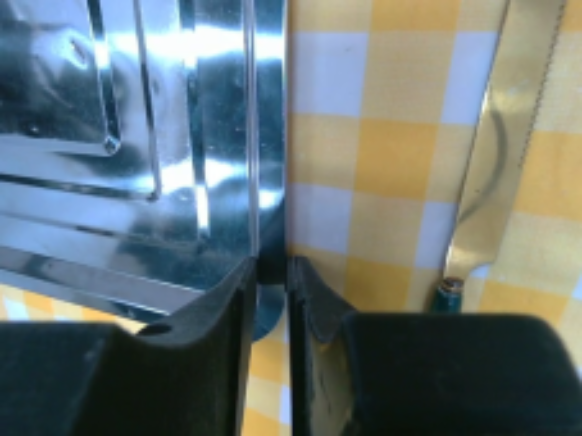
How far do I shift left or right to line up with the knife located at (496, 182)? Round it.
7 centimeters to the right

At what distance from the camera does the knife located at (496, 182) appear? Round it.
11 centimeters

